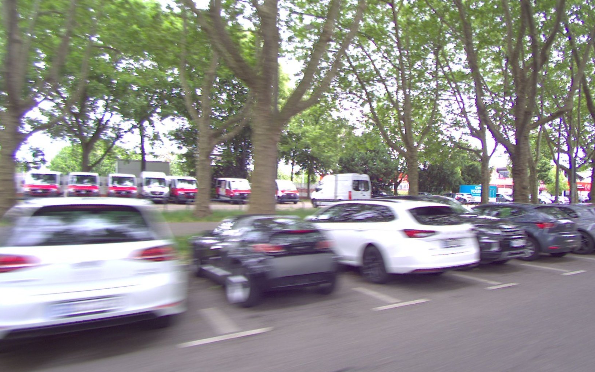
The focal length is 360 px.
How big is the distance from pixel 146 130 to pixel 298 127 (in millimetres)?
17927

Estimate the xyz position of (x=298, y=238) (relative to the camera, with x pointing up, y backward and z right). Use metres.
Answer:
(-0.71, -5.02, 0.02)

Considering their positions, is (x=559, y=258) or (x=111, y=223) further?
(x=559, y=258)

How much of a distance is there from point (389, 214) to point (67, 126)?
4172 cm

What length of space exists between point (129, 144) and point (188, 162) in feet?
25.6

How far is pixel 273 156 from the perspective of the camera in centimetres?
1065

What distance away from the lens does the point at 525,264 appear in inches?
297

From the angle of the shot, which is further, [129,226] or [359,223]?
[359,223]

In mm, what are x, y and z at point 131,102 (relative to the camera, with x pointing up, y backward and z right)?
(6013, -27377, -12445)

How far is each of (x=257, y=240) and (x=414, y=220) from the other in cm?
262

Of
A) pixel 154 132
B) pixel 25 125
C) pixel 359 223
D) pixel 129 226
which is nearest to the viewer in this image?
pixel 129 226

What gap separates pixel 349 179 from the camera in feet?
82.4

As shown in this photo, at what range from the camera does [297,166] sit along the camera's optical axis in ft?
151

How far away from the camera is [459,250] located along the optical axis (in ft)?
19.5

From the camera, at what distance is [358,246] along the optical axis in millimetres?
6729

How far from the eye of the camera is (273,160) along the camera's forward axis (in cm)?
1067

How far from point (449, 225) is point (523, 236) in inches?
115

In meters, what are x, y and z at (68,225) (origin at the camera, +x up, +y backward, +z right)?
(-0.35, -3.30, -2.07)

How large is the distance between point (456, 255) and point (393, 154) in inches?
1803

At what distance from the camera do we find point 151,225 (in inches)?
144

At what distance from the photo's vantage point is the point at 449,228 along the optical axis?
5.86 metres

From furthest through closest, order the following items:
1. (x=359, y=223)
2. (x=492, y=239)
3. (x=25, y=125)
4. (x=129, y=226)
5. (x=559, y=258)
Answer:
(x=25, y=125)
(x=559, y=258)
(x=492, y=239)
(x=359, y=223)
(x=129, y=226)

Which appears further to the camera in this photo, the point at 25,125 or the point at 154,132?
the point at 154,132
